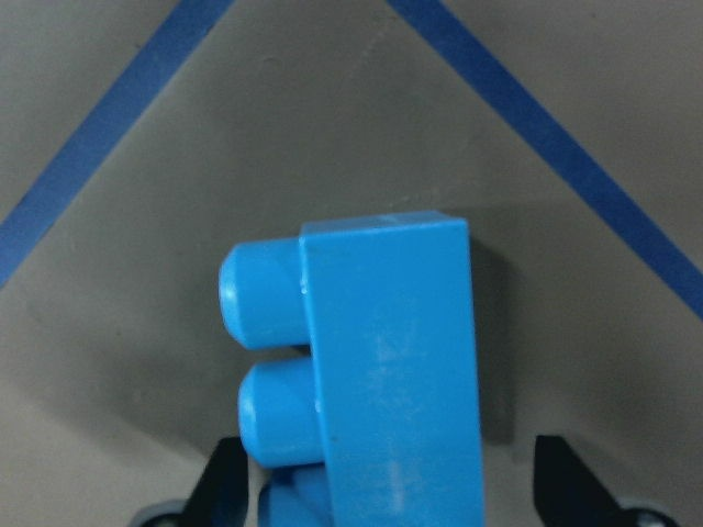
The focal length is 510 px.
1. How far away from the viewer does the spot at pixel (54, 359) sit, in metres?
From the lens, the spot at pixel (54, 359) is about 0.138 m away.
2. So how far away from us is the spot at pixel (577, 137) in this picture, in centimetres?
The distance from the camera to the spot at pixel (577, 137) is 13.9 cm.
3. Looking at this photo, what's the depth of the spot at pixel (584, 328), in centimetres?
The spot at pixel (584, 328) lies at roughly 15.0 cm from the camera.
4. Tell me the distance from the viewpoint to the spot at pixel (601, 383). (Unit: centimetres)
The spot at pixel (601, 383) has a depth from the camera of 15.3 cm.
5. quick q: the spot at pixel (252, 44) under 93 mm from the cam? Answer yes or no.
no
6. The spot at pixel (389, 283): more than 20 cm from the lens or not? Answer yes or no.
no
